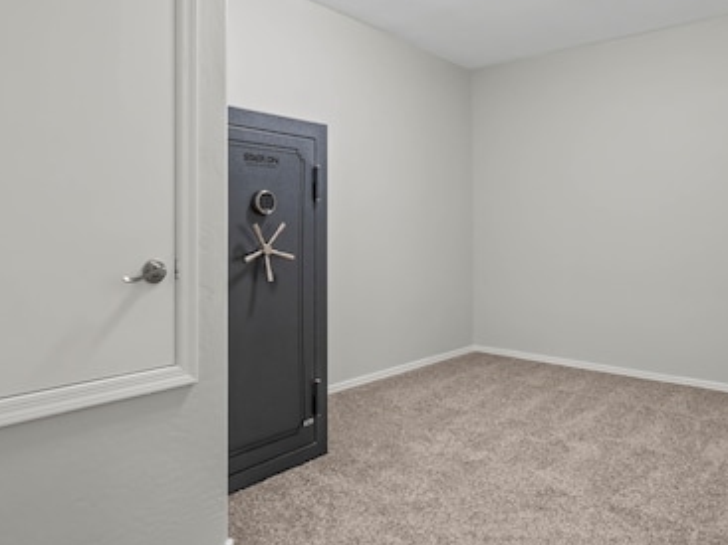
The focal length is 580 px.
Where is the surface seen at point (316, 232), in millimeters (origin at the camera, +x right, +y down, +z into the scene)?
(-227, -198, 2782)

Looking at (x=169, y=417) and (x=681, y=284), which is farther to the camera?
(x=681, y=284)

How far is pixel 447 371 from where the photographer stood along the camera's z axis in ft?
14.5

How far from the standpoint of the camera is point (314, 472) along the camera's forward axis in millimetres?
2623

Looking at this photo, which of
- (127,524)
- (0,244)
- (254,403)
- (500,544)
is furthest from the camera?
(254,403)

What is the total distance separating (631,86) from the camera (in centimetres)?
409

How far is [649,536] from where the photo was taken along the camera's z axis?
2076 millimetres

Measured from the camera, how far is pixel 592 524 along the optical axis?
7.09 feet

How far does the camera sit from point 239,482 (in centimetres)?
245

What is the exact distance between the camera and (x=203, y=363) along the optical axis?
5.95 feet

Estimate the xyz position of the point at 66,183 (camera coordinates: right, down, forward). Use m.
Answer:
(-0.76, -0.23, 1.49)

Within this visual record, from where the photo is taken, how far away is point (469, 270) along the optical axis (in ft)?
16.6

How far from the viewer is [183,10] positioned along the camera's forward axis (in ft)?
5.45

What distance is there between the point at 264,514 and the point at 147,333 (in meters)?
0.96

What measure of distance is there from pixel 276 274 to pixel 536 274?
2770mm

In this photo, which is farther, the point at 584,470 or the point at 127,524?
the point at 584,470

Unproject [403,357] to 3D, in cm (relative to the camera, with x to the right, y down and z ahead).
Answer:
(30, 63, 443)

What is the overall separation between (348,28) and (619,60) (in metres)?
2.02

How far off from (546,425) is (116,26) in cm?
281

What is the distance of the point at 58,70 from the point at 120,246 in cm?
48

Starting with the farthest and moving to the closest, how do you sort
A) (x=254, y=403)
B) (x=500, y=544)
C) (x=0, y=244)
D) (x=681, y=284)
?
(x=681, y=284)
(x=254, y=403)
(x=500, y=544)
(x=0, y=244)

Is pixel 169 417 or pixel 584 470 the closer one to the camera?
pixel 169 417

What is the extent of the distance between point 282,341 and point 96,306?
45.6 inches
